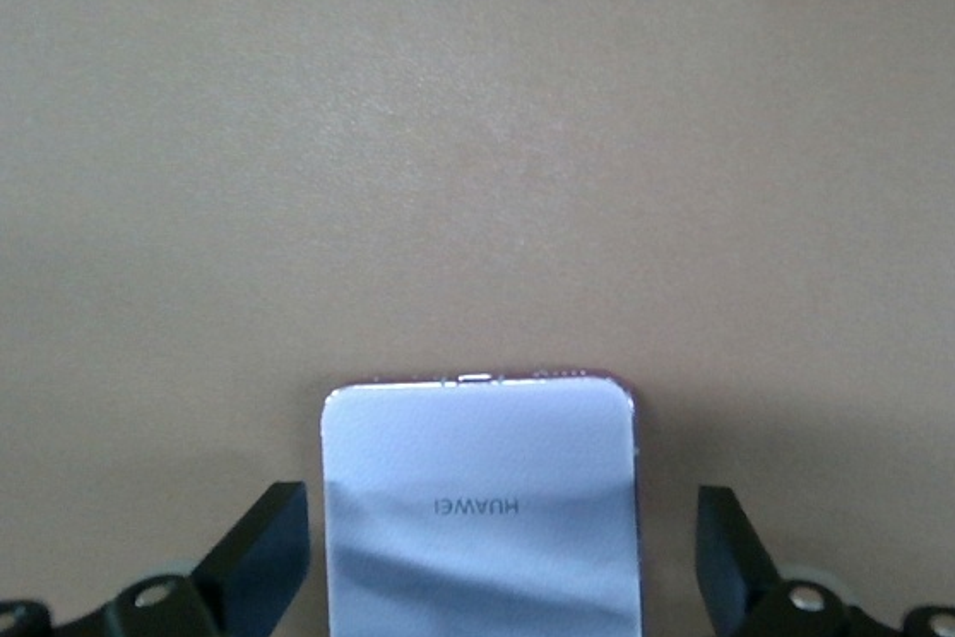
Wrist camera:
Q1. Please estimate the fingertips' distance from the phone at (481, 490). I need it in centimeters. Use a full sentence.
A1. The straight-line distance between the gripper tips and the phone at (481, 490) is 1.3 centimeters.

